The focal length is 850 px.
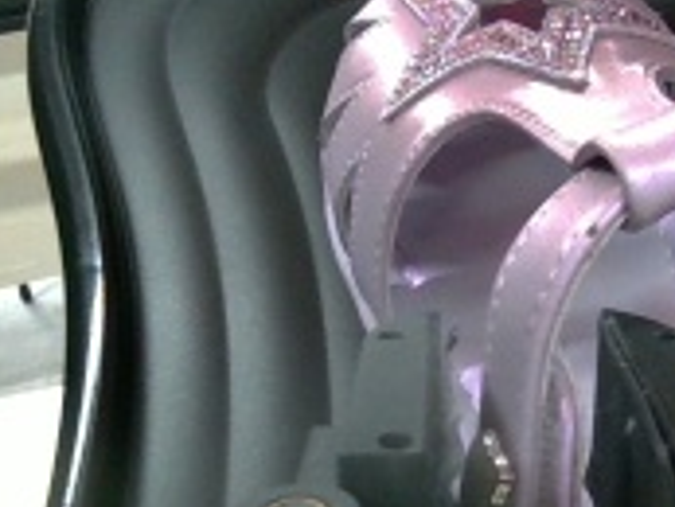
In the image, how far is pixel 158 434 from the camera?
15.9cm

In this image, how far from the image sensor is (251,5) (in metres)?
0.218

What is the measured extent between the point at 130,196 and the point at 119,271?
0.73 inches

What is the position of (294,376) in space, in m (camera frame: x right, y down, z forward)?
(-0.008, 0.024, 0.163)

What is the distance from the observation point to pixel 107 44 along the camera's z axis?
0.709 feet

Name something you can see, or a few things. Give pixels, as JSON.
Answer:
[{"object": "glittery star", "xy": [528, 40]}]

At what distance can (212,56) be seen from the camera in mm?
211

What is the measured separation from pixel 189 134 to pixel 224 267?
0.122 ft

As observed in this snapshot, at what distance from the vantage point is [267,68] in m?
0.208

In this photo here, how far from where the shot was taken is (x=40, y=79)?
205 millimetres

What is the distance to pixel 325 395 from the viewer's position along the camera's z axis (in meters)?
0.160

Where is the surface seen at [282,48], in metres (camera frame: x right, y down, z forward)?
(-0.012, -0.048, 0.210)

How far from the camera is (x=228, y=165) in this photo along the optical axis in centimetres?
19.3
